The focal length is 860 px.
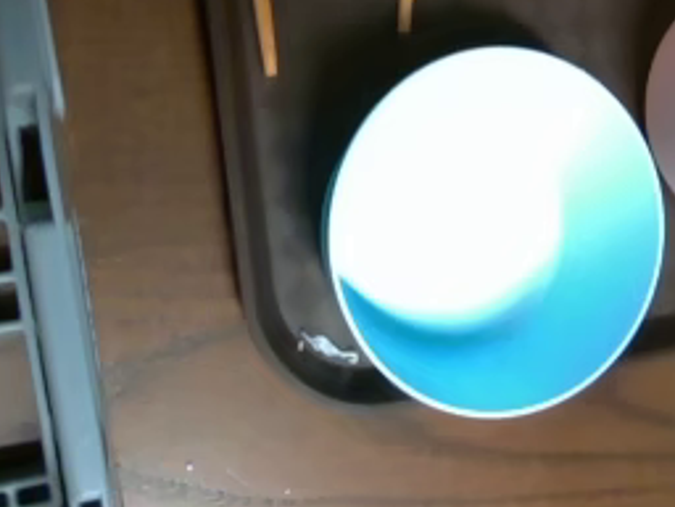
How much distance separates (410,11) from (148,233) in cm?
12.4

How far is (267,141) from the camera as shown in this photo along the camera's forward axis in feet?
0.992

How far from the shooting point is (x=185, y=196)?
0.973ft

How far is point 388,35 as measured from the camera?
314mm

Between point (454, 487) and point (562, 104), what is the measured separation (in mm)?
150

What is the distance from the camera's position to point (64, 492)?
20.0cm

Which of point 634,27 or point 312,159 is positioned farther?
point 634,27

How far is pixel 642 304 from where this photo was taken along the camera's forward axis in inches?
11.77

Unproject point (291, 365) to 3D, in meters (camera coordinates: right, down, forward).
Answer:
(-0.017, 0.040, 0.309)

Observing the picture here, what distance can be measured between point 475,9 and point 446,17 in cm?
1.2

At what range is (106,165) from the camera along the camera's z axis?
287mm

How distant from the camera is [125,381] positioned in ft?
0.968

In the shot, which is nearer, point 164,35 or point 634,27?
point 164,35

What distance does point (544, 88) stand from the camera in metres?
0.294

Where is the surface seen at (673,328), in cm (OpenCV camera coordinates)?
(13.5, 3.0, 36.2)

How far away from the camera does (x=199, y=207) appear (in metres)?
0.298

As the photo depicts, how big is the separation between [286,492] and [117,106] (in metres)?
0.152

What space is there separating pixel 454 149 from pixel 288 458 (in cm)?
12.8

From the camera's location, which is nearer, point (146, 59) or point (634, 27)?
point (146, 59)

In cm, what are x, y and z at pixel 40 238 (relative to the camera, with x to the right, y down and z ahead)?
(-6.7, -0.3, 18.9)

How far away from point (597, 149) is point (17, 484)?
8.90 inches
